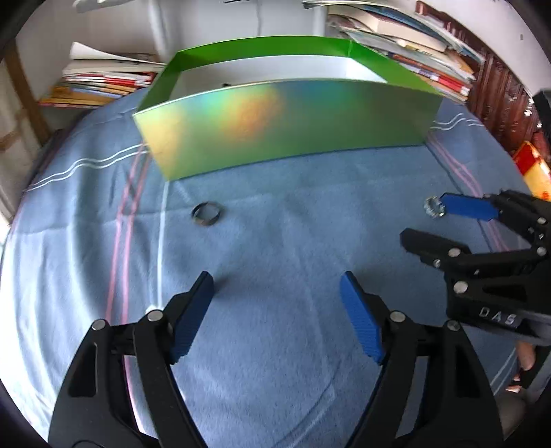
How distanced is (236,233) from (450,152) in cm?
27.5

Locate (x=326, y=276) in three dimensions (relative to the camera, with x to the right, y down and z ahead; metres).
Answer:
(0.031, 0.036, 0.125)

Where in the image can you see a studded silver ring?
(434, 207)

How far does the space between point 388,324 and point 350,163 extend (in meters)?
0.14

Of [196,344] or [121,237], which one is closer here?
[196,344]

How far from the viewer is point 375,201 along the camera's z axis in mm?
154

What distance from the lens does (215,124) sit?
0.13 metres

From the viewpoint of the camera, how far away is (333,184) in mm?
163

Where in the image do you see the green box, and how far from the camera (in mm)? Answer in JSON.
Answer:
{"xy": [293, 120], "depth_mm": 144}

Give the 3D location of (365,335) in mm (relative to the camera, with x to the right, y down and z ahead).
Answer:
(37, 47, 71)

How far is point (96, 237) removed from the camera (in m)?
0.14

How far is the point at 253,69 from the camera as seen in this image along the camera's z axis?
0.26m

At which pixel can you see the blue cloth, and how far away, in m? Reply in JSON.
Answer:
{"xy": [275, 361], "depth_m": 0.099}

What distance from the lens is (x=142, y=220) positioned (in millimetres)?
147

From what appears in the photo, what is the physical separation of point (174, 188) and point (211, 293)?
0.320 feet

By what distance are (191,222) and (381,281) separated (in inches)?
5.42

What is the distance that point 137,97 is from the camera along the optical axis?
0.27 m

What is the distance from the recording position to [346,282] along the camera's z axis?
106 millimetres

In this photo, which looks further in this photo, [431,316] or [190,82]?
[190,82]

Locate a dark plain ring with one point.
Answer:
(207,214)

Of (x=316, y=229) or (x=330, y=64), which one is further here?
(x=330, y=64)
